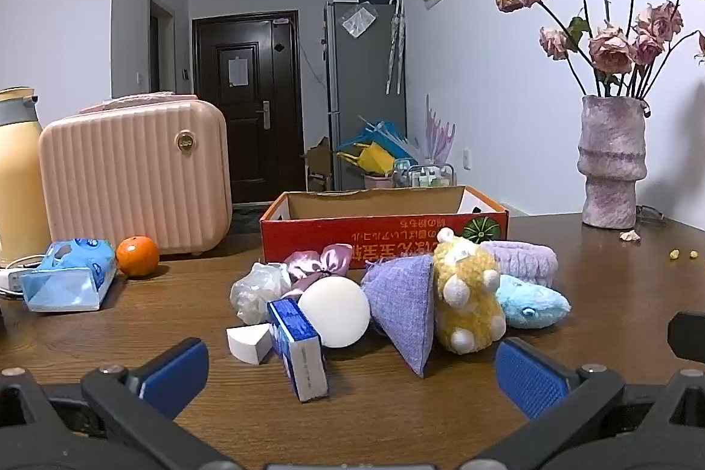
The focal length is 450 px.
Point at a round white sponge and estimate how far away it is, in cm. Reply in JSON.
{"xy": [333, 305], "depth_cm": 37.6}
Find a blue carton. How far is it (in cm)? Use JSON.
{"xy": [296, 344], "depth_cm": 30.6}
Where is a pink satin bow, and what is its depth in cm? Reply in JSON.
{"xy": [307, 267], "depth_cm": 45.7}
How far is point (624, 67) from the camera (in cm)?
55.3
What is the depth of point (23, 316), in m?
0.452
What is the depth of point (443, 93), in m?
2.406
